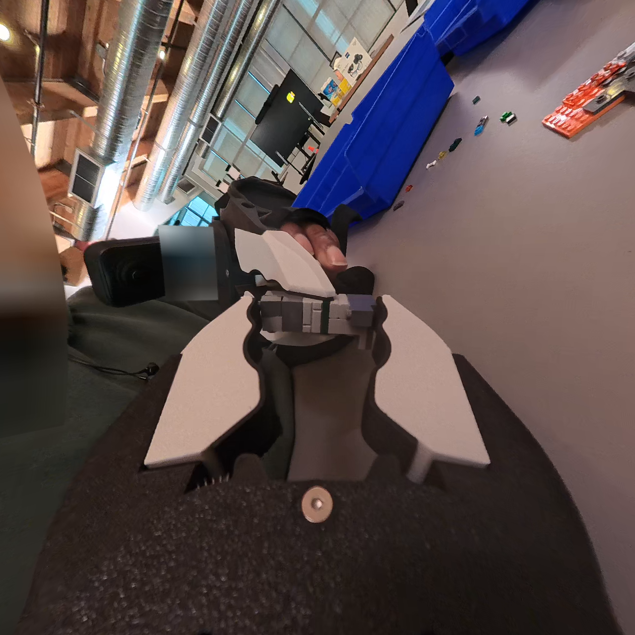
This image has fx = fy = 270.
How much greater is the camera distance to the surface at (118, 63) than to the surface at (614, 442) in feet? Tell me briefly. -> Approximately 8.8 feet.
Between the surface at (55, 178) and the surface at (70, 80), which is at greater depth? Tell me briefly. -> Looks like the surface at (55, 178).
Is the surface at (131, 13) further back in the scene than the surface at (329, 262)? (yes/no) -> Yes
